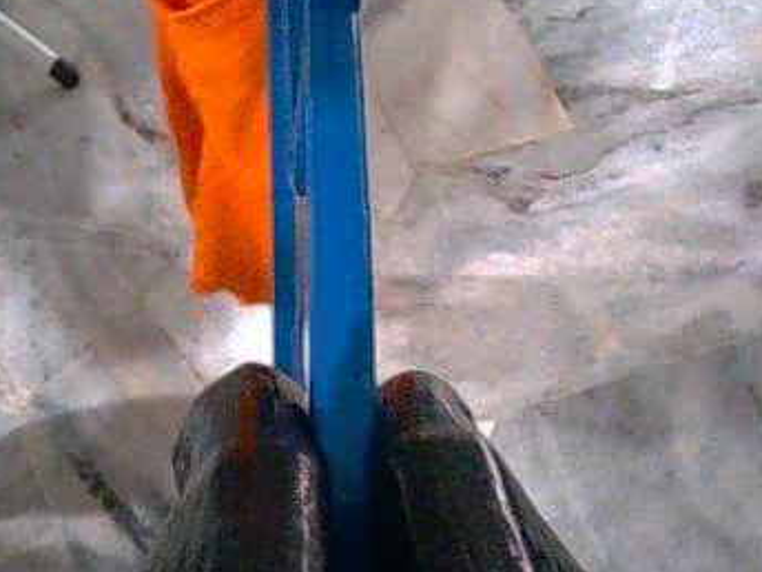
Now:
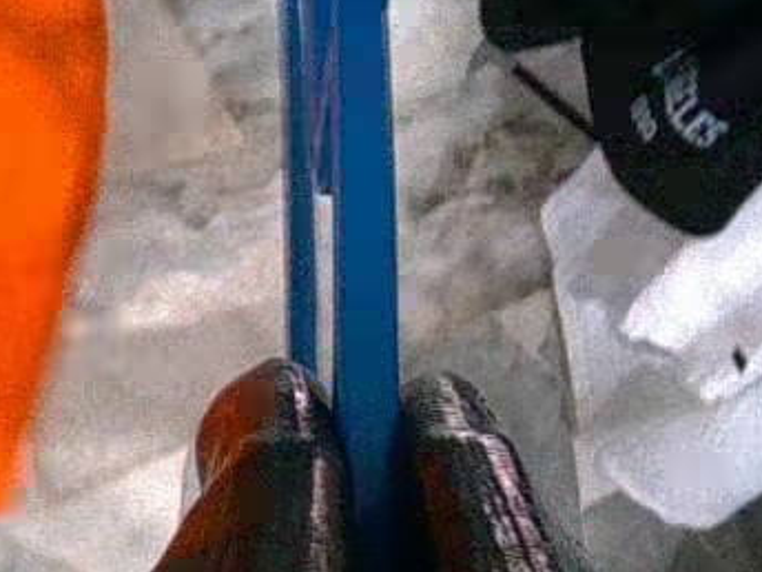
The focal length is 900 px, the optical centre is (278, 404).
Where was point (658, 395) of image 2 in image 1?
out of view
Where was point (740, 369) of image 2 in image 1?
out of view
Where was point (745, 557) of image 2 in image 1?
out of view
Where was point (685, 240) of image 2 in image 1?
out of view
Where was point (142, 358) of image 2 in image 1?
[457, 332]
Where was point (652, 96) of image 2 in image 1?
out of view
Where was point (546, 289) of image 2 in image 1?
out of view
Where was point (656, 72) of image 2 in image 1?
out of view
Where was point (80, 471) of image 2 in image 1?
hidden
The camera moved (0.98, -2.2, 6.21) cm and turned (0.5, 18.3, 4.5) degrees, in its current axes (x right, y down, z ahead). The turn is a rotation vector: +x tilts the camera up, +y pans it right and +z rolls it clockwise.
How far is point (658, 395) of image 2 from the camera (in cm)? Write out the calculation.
In image 1: out of view, so can't triangulate
Estimated depth ≈ 81.3 cm
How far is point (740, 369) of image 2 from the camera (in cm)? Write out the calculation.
In image 1: out of view, so can't triangulate
Estimated depth ≈ 69.2 cm
